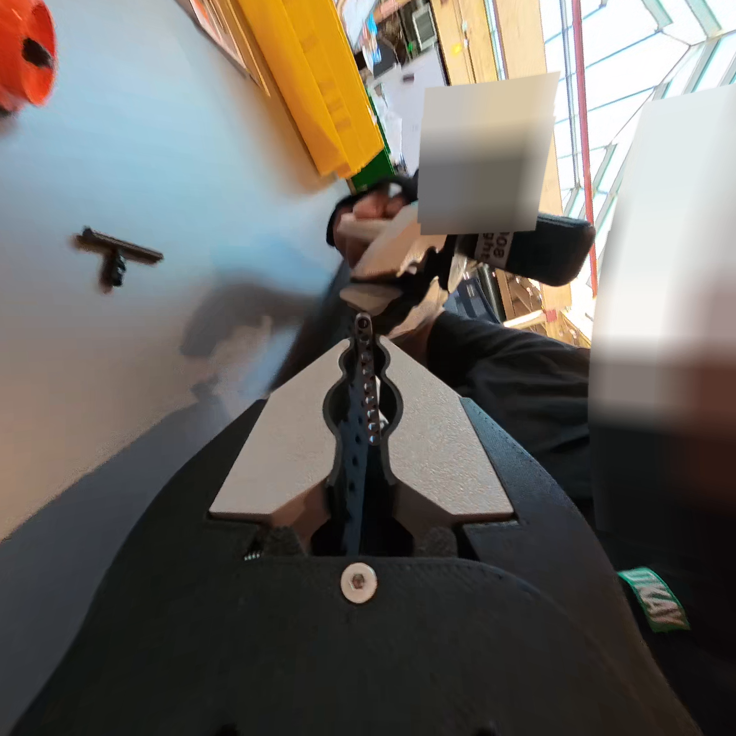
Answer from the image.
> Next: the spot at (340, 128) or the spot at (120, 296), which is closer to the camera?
the spot at (120, 296)
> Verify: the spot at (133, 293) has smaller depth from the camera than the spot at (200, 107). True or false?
true
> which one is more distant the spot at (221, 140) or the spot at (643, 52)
the spot at (643, 52)
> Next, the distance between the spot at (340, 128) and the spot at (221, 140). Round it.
roughly 28 cm
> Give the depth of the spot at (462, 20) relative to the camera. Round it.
roughly 474 cm
